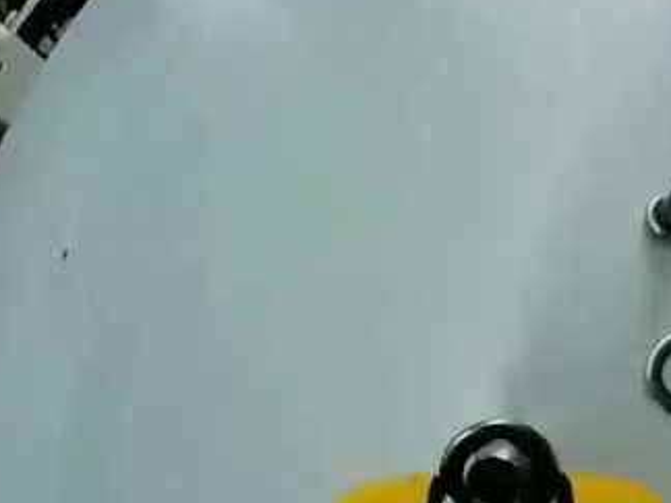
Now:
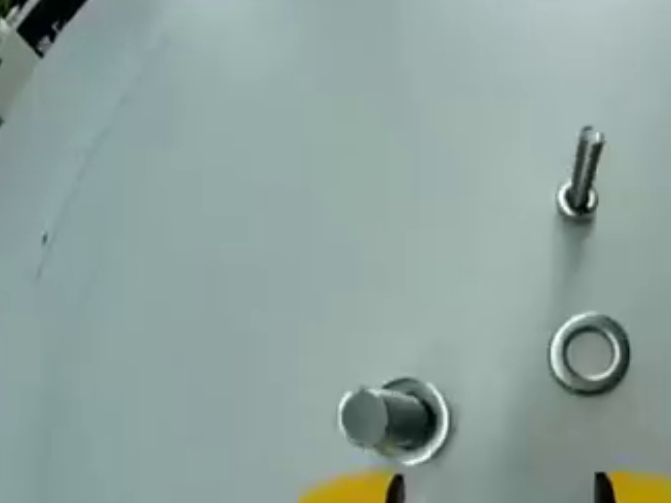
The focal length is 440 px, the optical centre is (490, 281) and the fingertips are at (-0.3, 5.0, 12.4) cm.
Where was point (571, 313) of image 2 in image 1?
[664, 331]
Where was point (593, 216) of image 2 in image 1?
out of view
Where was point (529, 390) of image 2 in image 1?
[620, 404]
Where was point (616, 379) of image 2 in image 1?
out of view
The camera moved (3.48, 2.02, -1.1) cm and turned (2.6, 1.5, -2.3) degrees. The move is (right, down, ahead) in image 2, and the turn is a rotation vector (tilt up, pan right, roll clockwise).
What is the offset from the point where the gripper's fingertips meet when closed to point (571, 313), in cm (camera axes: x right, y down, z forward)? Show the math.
Same point in image 1: (664, 331)
Lens distortion: too large to triangulate
Estimated depth ≈ 19.9 cm
Right of the camera = (x - centre x) · depth / focal length = (571 - 490) · 19.9 / 440 = 3.7 cm
Down from the camera = (y - centre y) · depth / focal length = (313 - 281) · 19.9 / 440 = 1.4 cm
Offset = (right, down, depth) - fingertips = (3.7, 1.4, 19.9) - (-0.3, 5.0, 12.4) = (4.0, -3.6, 7.5) cm
Between the fingers? no
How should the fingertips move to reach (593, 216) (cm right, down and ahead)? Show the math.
Same point in image 1: out of view, so can't triangulate
Estimated depth ≈ 21.1 cm
Right of the camera ≈ 5.1 cm
Down from the camera ≈ -3.2 cm
Offset = (right, down, depth) - fingertips = (5.1, -3.2, 21.1) - (-0.3, 5.0, 12.4) = (5.4, -8.2, 8.7) cm
Between the fingers? no
